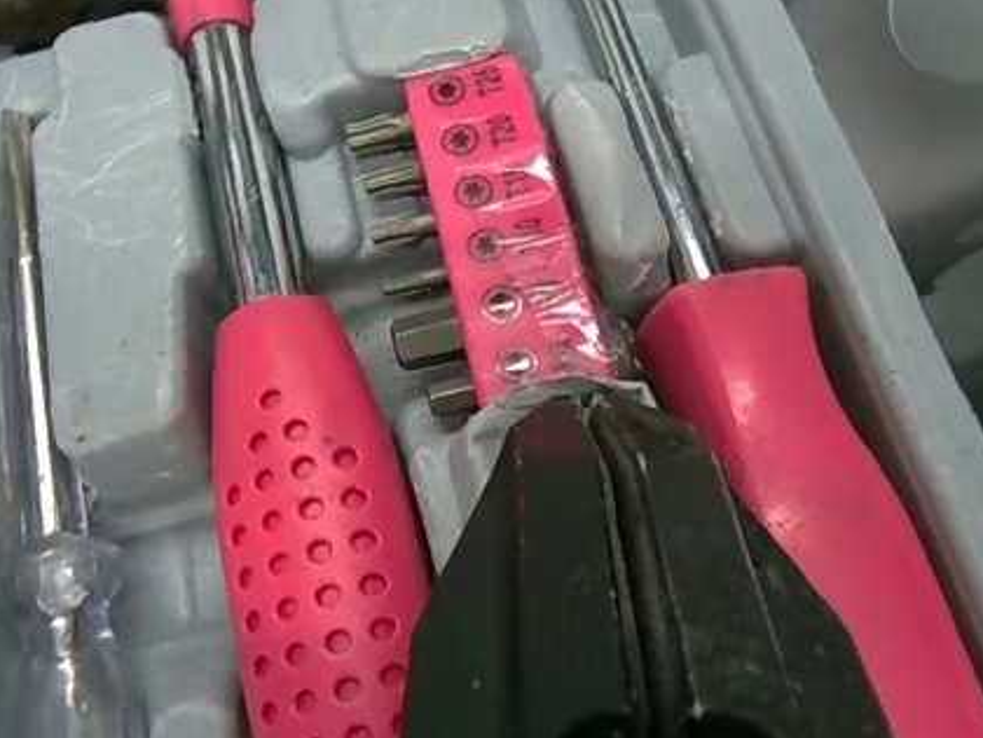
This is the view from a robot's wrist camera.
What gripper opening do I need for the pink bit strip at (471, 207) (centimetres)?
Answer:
1.6 centimetres.
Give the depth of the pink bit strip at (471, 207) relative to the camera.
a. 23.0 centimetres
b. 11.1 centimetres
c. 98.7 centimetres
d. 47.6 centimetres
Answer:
b
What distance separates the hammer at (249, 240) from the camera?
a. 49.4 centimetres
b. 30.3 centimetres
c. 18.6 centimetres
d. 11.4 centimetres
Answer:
d
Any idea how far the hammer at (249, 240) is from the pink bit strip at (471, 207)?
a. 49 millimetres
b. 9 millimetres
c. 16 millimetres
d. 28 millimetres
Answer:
d
